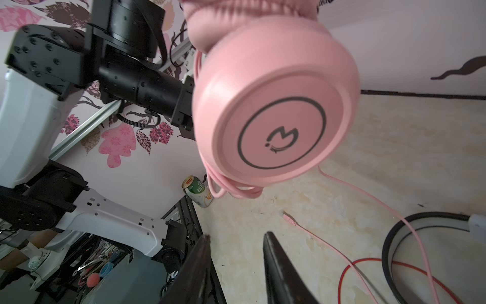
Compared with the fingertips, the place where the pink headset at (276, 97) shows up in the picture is higher.
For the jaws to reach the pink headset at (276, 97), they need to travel 0.021 m right, 0.069 m up and 0.021 m forward.
